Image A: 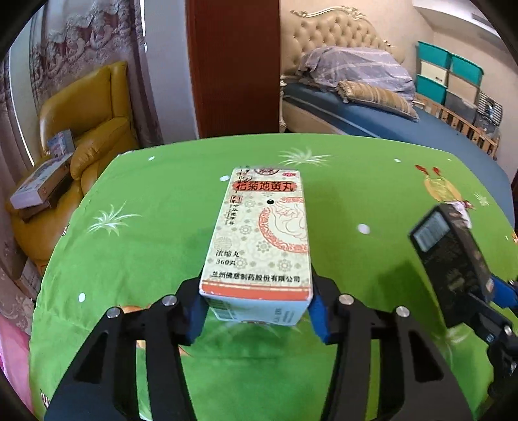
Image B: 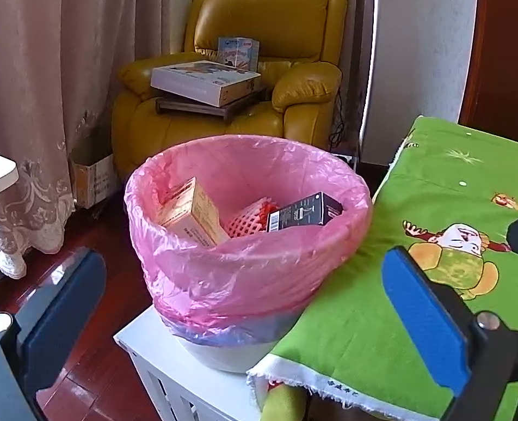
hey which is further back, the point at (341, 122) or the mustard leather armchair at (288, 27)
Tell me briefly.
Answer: The point at (341, 122) is the more distant one.
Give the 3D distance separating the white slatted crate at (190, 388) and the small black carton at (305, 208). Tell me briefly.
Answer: I get 256 mm.
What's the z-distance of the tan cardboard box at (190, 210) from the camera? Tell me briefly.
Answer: 314 mm from the camera.
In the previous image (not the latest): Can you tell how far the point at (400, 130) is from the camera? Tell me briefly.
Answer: That's 751 mm.
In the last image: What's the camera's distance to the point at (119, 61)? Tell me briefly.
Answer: Maybe 1352 mm.
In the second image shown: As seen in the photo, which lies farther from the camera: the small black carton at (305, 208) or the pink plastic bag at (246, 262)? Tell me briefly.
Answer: the small black carton
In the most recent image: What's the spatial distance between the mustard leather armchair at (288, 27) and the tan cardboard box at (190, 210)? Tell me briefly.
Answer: It comes to 1478 mm.
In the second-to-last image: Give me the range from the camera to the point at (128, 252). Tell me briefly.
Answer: Maybe 155 mm.
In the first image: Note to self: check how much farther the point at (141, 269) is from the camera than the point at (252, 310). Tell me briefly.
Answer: Estimated 52 mm.
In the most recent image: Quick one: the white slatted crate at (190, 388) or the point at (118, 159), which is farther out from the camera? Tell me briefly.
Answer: It would be the point at (118, 159).
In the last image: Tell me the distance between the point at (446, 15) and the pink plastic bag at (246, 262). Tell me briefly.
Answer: I'd say 1315 mm.
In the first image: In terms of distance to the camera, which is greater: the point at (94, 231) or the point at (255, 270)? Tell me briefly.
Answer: The point at (94, 231) is the more distant one.
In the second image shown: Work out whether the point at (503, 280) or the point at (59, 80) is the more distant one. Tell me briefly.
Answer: The point at (59, 80) is the farther one.
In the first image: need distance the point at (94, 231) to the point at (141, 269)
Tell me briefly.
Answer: I'd say 100 mm.
